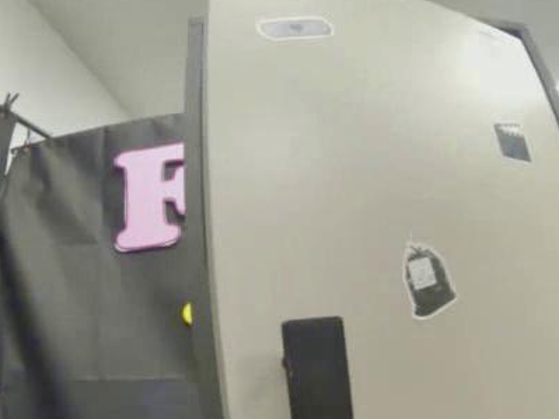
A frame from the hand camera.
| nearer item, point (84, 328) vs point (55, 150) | Point (84, 328) |
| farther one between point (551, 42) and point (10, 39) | Point (551, 42) |
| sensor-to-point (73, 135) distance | 1.32m |
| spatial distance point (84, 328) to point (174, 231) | 0.36m |
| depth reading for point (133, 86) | 2.92m |
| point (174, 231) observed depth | 1.14m |
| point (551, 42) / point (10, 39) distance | 2.94m |
